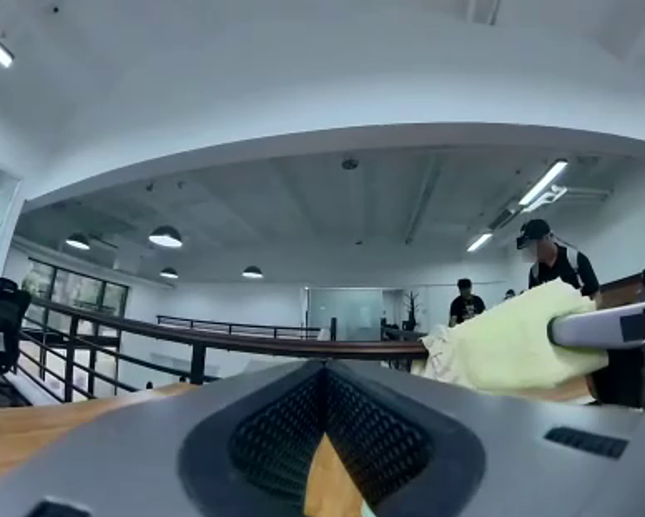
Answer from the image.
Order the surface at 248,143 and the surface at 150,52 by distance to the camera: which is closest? the surface at 248,143
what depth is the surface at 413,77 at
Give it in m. 1.4 metres
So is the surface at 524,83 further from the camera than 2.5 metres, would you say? no
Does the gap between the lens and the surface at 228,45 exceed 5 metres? no
